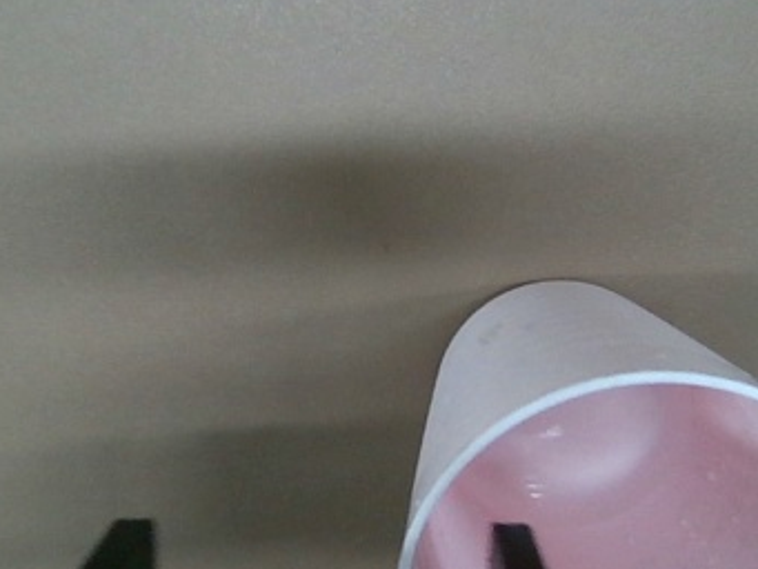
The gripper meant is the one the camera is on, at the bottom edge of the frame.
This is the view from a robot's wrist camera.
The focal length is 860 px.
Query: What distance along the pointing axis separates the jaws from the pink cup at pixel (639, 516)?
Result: about 0.032 metres
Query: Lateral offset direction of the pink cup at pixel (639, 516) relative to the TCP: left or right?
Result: right
